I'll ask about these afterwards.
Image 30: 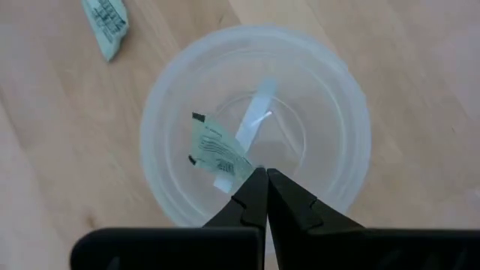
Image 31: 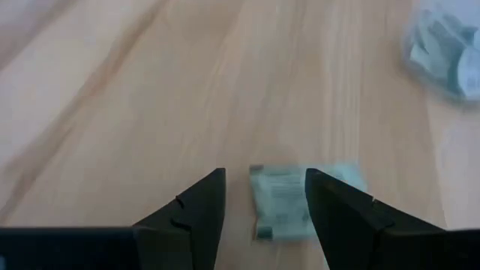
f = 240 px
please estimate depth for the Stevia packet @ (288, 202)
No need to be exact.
about 117 mm
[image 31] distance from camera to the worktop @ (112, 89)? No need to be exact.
about 129 mm
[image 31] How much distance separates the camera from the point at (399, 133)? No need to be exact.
about 150 mm
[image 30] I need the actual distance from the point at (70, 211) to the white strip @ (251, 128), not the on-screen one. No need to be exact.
about 146 mm
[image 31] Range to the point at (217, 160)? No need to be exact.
about 121 mm
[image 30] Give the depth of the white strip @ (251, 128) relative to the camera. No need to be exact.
about 169 mm
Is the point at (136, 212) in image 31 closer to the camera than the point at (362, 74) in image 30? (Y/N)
Y
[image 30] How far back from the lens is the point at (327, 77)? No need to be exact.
about 165 mm
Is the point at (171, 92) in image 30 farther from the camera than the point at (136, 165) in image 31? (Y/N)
Y
